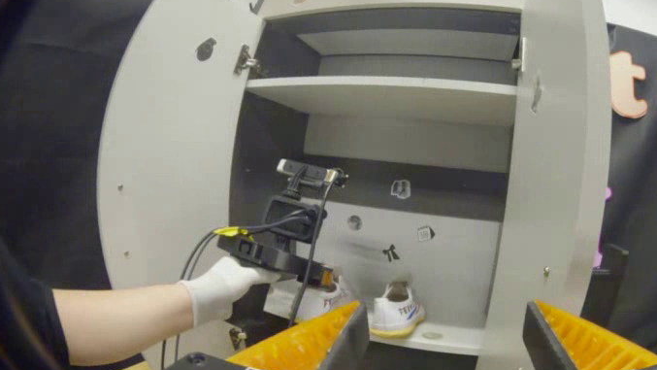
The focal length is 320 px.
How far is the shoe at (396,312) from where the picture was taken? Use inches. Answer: 17.7 inches.
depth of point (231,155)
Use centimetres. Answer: 56.0 centimetres.
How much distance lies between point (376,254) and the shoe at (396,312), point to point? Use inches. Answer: 10.8 inches.
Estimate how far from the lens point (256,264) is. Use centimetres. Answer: 37.7 centimetres.
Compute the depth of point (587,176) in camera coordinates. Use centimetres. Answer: 11.5 centimetres.
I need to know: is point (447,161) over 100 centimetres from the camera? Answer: Nope.
